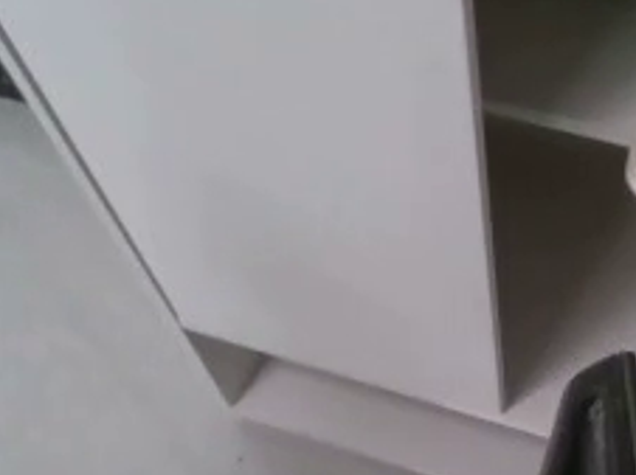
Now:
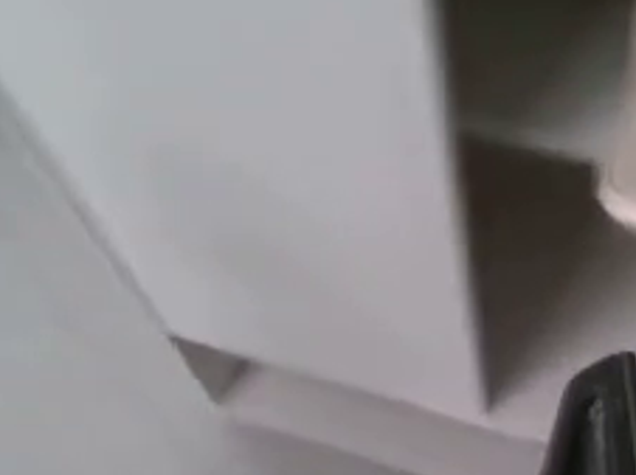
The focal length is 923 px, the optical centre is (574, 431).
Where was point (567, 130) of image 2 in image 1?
[595, 116]
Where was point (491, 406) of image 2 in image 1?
[508, 404]
